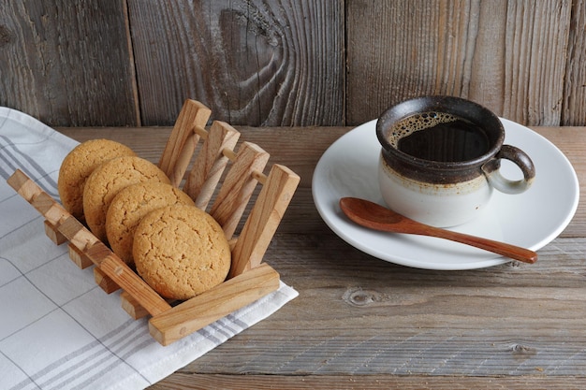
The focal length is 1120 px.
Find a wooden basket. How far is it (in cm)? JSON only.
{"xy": [201, 193], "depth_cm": 81.5}
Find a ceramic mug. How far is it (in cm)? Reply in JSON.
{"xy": [444, 160], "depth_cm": 80.3}
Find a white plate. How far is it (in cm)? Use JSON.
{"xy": [493, 223], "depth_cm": 81.4}
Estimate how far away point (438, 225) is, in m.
0.808
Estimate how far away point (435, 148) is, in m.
0.813
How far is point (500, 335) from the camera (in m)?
0.750
